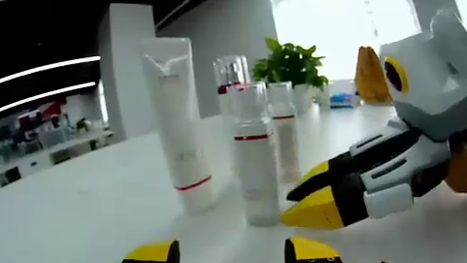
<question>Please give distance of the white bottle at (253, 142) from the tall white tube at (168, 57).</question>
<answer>About 11.8cm.</answer>
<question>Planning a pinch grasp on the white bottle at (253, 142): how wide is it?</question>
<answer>About 3.2cm across.</answer>
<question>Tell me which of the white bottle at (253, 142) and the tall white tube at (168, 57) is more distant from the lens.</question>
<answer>The tall white tube.</answer>
